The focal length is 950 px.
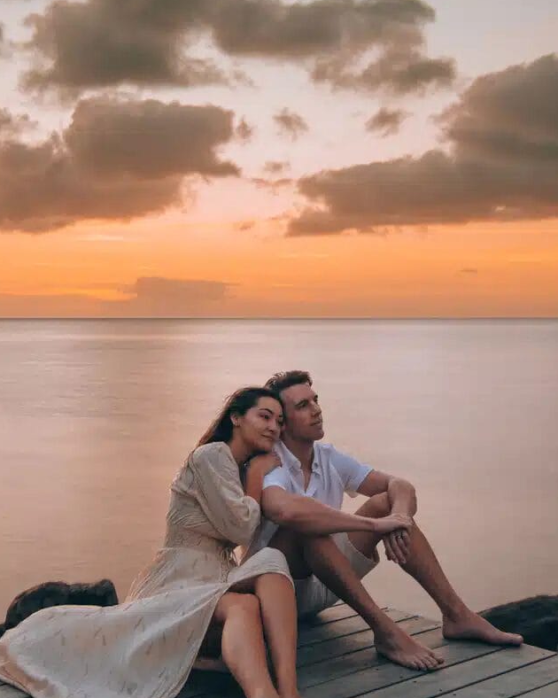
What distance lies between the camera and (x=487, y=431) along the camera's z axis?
23.7m

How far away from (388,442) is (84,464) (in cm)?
743

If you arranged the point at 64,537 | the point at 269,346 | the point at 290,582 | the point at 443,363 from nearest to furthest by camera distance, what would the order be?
the point at 290,582 < the point at 64,537 < the point at 443,363 < the point at 269,346

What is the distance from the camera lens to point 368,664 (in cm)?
457

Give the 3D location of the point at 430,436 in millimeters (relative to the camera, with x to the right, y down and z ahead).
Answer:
(3685, 2120, 23130)

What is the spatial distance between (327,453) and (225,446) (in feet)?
2.92

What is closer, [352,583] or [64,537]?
[352,583]

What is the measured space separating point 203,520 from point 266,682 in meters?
0.94

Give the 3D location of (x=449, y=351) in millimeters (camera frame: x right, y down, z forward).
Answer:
(13284, 184, 74332)

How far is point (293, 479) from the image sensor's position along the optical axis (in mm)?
4945

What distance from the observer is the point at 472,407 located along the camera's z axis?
29.4 metres

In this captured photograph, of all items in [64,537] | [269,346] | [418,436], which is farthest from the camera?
[269,346]

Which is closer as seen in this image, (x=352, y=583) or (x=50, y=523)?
(x=352, y=583)

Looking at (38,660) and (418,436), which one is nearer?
(38,660)

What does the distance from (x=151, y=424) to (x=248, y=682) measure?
20.7 m

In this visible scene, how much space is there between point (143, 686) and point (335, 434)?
19.6m

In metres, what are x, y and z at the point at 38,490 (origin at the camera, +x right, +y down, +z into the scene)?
(-3.97, 2.34, 15.65)

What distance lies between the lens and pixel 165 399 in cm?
3069

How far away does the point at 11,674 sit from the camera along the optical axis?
429 centimetres

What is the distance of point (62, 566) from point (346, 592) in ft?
23.7

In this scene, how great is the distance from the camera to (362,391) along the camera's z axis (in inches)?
1382

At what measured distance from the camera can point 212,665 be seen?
14.1 feet

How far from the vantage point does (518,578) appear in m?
10.7
